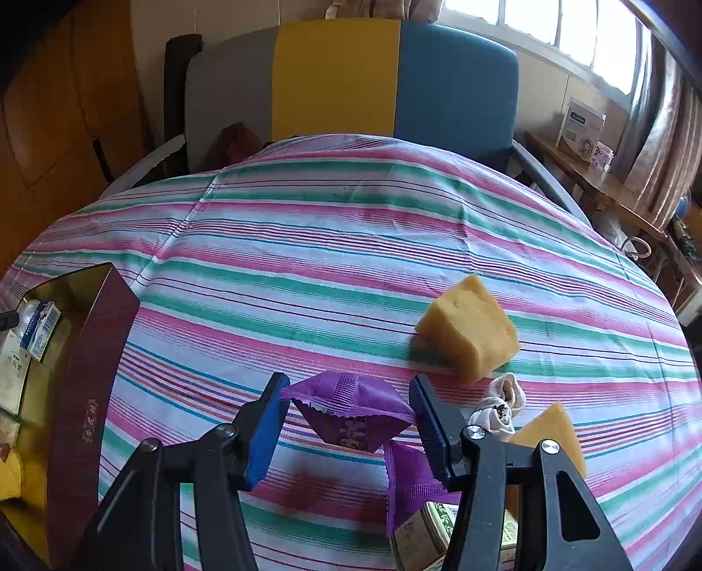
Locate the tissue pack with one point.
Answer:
(39, 330)

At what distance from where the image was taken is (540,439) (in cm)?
12.2

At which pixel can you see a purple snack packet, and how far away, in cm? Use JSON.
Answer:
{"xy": [345, 407], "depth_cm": 10.1}

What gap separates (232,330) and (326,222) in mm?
155

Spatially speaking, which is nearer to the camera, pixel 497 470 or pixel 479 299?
pixel 497 470

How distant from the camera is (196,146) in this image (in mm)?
753

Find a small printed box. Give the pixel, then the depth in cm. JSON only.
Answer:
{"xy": [431, 532], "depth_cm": 8.1}

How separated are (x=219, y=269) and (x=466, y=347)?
231 millimetres

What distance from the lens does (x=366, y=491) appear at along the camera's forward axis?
137mm

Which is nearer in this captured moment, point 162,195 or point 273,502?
point 273,502

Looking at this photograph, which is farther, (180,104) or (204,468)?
(180,104)

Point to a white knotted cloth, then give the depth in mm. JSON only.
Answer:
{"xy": [499, 403], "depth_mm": 146}

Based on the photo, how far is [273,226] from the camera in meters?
0.284

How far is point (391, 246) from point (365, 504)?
228mm

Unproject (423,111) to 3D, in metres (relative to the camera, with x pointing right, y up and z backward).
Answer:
(0.214, 0.563, -0.605)

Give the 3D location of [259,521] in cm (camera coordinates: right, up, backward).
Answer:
(-5.4, -13.0, -12.0)

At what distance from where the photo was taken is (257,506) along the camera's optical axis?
4.96 inches

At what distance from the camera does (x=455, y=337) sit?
17.3cm

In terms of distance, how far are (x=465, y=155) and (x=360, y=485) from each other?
845 millimetres

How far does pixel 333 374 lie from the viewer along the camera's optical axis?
11.2 centimetres

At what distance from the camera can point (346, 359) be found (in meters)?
0.194
